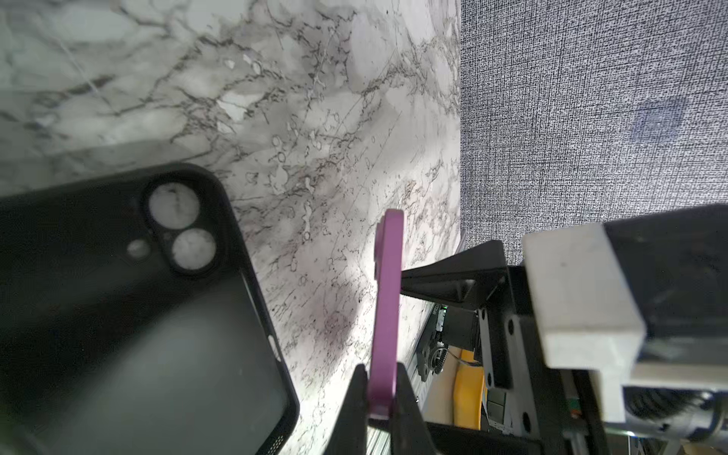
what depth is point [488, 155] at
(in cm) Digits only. 61.2
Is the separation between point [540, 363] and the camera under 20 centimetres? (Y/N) Y
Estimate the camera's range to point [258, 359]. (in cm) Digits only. 13.5
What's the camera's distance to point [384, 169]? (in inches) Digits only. 9.9
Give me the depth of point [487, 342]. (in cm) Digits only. 17.3
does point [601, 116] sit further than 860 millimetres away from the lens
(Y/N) N
